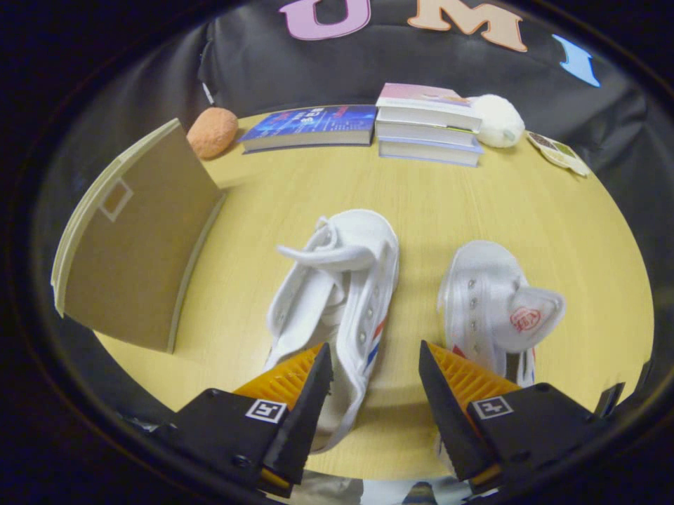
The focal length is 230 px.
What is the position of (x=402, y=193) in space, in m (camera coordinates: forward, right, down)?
(0.281, 0.082, -0.088)

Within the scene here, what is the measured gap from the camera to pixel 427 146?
299 millimetres

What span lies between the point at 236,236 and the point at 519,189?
419 mm

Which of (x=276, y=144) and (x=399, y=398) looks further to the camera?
(x=276, y=144)

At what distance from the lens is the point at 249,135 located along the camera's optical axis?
1.289ft

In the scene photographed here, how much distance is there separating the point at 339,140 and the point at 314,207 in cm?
17.8

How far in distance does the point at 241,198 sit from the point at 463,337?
343 mm

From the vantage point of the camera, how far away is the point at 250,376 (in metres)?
0.18

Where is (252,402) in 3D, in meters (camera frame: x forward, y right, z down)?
(0.070, -0.038, 0.067)

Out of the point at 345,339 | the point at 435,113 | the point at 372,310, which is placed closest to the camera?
the point at 345,339

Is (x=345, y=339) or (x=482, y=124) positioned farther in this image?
(x=482, y=124)

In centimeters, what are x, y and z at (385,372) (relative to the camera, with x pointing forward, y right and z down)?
(17.0, 3.7, 11.8)

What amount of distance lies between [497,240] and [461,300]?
126 millimetres

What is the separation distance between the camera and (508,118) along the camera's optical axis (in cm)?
25.3

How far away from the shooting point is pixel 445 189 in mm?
280

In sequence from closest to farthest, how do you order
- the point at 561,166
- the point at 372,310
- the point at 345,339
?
the point at 345,339
the point at 372,310
the point at 561,166

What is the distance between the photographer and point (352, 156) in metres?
0.35

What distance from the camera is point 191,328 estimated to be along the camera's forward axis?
215 mm

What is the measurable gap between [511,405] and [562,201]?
16.13 inches

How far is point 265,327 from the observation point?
20.9 centimetres

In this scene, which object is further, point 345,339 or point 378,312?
point 378,312

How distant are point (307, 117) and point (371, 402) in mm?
541

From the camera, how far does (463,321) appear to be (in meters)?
0.15
